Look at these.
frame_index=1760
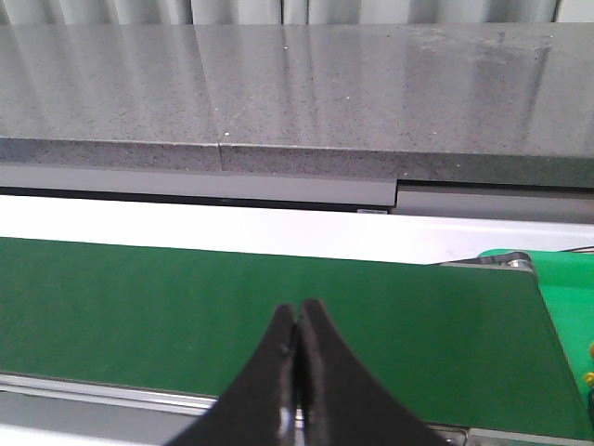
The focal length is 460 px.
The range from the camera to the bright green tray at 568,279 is 46 cm.
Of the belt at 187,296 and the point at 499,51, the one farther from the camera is the point at 499,51.
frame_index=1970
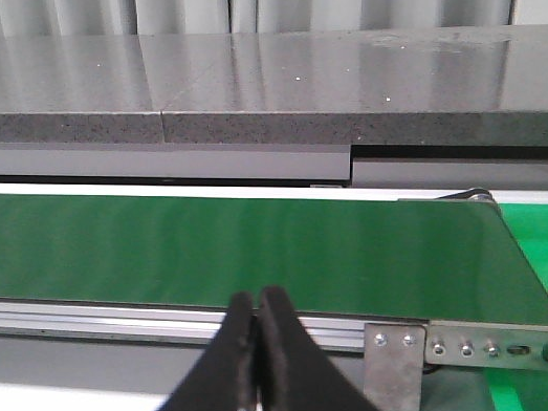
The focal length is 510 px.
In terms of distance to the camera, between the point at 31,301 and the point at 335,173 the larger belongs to the point at 335,173.
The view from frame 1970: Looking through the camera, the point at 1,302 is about 33 cm away.
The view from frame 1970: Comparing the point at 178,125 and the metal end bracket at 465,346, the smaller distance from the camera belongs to the metal end bracket at 465,346.
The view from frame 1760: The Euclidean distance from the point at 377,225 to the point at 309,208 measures 10 cm.
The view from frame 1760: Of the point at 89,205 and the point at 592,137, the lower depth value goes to the point at 592,137.
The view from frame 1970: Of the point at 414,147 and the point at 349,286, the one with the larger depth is the point at 414,147.
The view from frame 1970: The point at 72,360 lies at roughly 38 cm from the camera.
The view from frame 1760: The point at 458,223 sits 57 cm from the camera.
